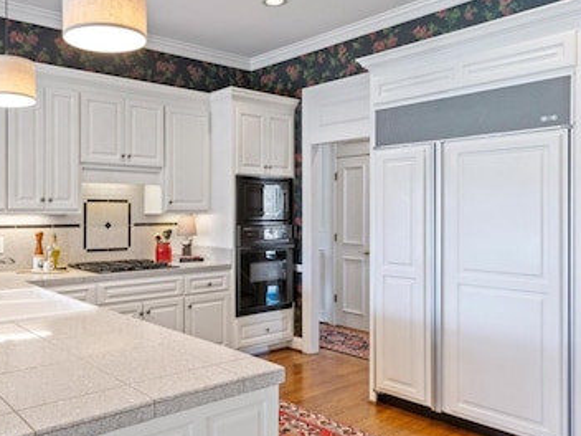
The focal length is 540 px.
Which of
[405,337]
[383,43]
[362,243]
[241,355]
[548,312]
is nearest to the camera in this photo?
[241,355]

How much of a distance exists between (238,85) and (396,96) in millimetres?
2266

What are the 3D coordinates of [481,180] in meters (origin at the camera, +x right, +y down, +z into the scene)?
(1.13, -0.23, 3.51)

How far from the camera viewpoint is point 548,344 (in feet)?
10.8

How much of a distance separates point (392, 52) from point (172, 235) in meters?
2.54

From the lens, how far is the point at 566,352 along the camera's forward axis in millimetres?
3226

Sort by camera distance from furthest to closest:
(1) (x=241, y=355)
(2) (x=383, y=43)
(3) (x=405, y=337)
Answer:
(2) (x=383, y=43) > (3) (x=405, y=337) > (1) (x=241, y=355)

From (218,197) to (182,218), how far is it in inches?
18.6

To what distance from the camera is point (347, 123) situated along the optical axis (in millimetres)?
4884

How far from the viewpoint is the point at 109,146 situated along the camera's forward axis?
416 cm

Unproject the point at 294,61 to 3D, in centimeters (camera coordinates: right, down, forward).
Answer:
(1, -153, 534)

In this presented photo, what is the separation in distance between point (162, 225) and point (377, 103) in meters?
2.24

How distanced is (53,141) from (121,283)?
1.20m

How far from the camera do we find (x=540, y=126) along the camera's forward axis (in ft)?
10.8

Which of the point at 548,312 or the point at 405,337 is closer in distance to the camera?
the point at 548,312

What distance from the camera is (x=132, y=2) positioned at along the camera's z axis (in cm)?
172

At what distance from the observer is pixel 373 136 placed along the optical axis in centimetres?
404

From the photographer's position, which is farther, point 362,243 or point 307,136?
point 362,243

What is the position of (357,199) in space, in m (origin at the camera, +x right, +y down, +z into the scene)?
(0.75, -0.23, 6.62)

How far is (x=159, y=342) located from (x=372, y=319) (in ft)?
8.27

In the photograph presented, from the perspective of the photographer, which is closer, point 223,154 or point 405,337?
point 405,337

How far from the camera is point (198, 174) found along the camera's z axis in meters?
4.84

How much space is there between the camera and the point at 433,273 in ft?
12.2
